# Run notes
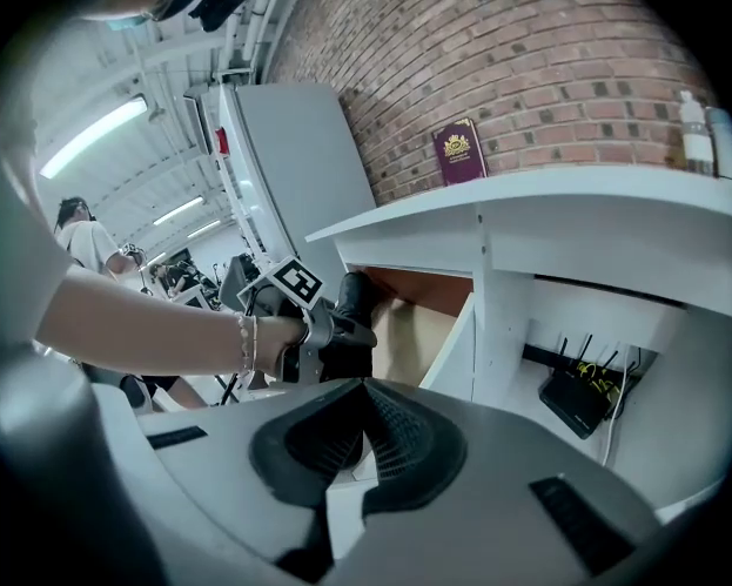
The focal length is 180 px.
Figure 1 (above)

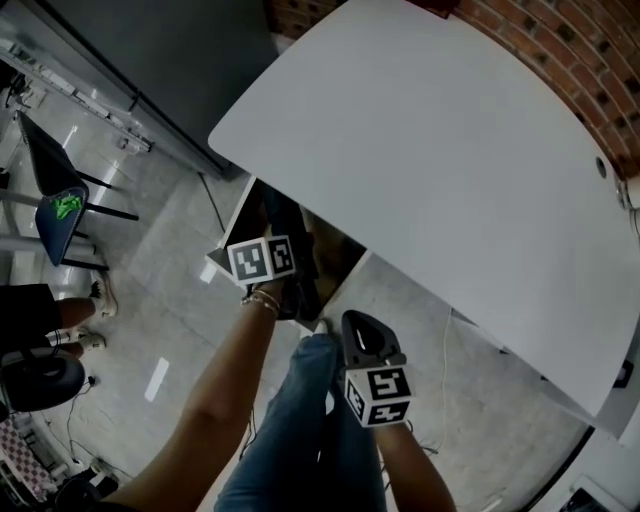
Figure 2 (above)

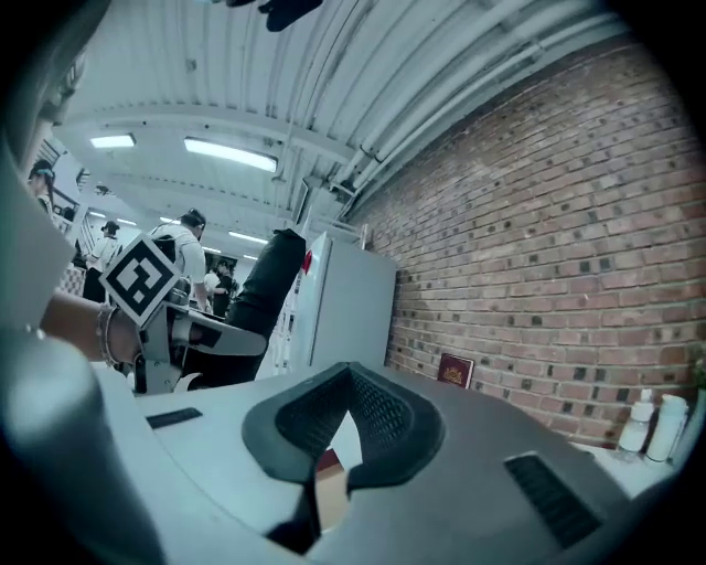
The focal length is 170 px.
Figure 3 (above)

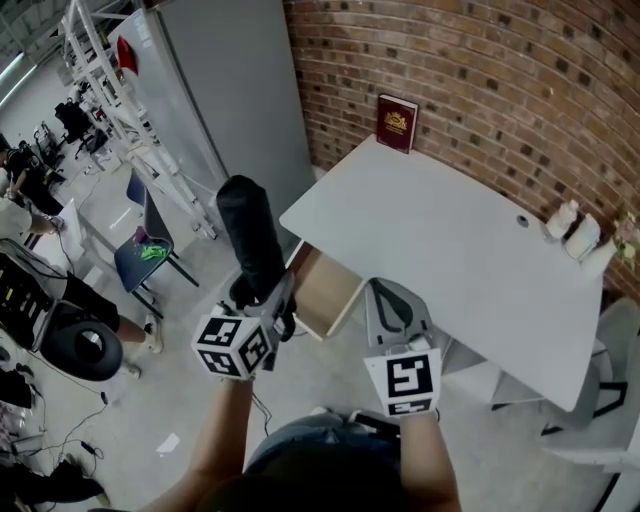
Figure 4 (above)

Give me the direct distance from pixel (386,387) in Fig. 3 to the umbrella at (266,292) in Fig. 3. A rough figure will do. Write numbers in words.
seven inches

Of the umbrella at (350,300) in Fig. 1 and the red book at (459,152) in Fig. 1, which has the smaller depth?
the umbrella

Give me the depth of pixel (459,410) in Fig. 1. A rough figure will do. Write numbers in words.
three inches

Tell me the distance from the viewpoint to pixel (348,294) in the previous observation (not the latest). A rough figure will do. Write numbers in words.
thirty-eight inches

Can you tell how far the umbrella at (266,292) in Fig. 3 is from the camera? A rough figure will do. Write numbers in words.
eight inches

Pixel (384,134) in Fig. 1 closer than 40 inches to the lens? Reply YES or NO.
YES

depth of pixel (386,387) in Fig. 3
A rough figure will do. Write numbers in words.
three inches

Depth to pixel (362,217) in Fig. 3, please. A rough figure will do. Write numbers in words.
eighty inches

